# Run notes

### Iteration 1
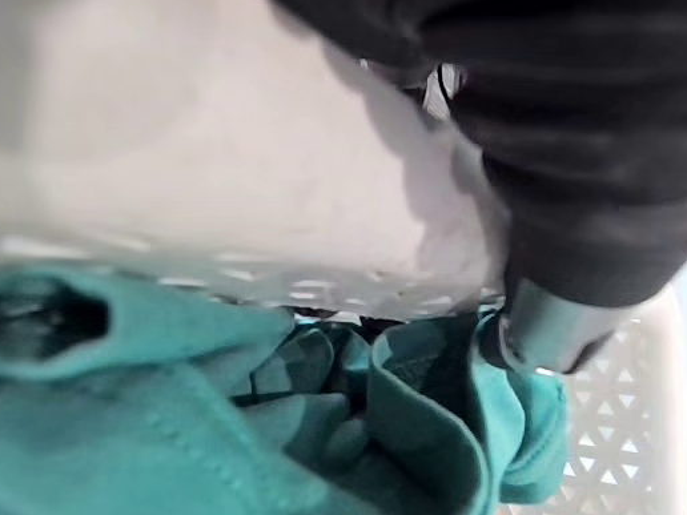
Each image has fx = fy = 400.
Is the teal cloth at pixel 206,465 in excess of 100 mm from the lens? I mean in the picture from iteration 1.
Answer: no
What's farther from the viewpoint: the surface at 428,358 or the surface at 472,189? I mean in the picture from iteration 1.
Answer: the surface at 428,358

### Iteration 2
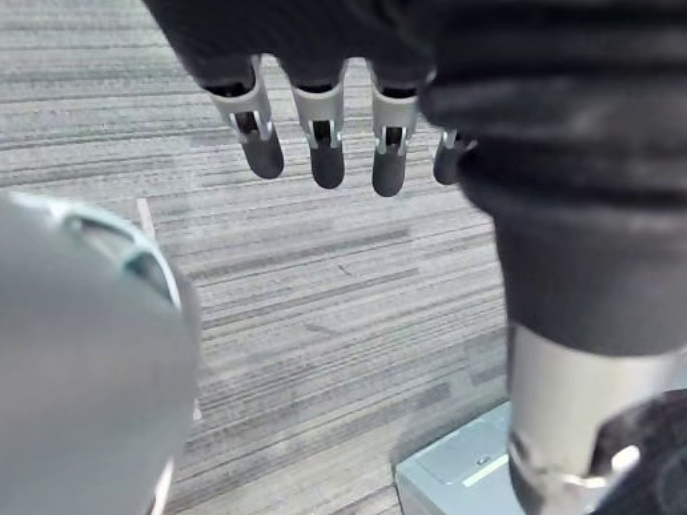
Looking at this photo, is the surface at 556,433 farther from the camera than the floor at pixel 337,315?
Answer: no
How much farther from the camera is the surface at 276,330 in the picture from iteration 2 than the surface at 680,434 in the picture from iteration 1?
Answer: 465 mm

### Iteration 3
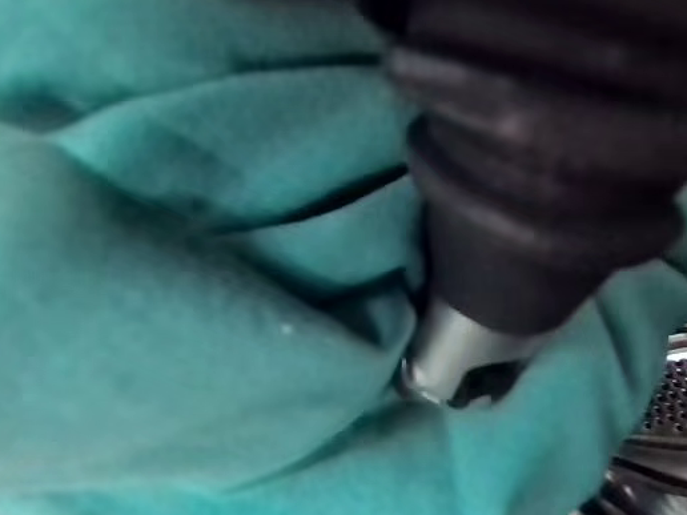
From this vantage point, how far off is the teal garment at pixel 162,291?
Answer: 64 mm
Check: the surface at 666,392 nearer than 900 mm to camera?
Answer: yes
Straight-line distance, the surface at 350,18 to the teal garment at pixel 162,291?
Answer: 54 mm

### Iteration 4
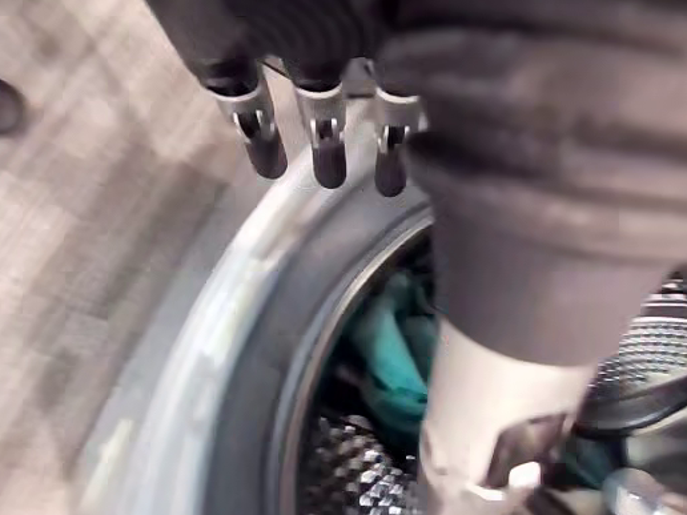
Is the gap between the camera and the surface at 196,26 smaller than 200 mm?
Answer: yes
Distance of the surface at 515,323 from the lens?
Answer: 61 mm
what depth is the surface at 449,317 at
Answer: 71 mm
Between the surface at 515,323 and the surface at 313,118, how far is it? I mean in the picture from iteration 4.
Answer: 108 mm
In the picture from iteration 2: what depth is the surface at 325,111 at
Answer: 145 mm
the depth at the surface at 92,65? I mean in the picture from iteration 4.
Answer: 508 mm
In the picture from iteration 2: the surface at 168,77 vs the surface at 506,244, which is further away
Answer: the surface at 168,77
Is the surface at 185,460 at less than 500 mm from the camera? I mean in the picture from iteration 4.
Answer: yes
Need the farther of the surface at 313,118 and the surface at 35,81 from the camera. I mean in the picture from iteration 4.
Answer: the surface at 35,81
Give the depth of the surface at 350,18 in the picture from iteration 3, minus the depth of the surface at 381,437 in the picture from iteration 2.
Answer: -597 mm
